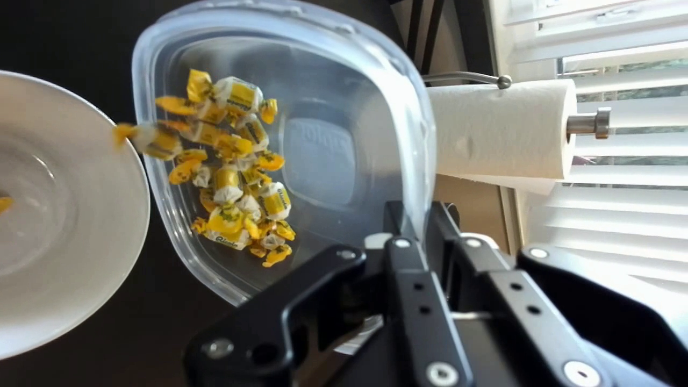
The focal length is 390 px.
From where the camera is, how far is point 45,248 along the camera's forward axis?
0.30m

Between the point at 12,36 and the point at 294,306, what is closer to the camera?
the point at 294,306

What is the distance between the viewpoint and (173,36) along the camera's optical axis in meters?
0.17

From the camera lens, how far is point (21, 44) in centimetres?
28.5

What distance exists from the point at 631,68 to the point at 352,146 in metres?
0.85

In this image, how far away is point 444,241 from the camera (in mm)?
139

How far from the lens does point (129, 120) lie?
1.138 feet

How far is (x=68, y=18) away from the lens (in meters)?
0.31

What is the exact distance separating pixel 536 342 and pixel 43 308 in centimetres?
30.5

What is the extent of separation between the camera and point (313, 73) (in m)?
0.18

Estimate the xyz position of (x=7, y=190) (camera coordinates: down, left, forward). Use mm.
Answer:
(-3, 240, 279)

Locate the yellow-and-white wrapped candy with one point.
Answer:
[236,177]

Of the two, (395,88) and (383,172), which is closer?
(395,88)

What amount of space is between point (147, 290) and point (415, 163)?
1.053ft

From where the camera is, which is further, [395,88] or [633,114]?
[633,114]

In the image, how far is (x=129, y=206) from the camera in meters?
0.30

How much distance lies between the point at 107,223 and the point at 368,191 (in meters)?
0.22

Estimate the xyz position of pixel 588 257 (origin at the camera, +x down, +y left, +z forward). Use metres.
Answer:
(0.165, -0.642, 1.044)
